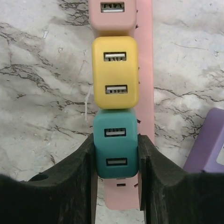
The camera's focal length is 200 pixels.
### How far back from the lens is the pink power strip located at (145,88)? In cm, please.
Roughly 16.2 cm.

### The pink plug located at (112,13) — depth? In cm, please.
It's 10.7 cm away.

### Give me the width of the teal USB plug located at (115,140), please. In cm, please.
Somewhere near 2.5 cm.

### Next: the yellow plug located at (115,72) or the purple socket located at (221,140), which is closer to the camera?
Looks like the yellow plug.

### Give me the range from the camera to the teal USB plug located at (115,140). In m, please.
About 0.117 m from the camera.

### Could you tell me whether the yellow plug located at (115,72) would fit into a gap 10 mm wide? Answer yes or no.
No.

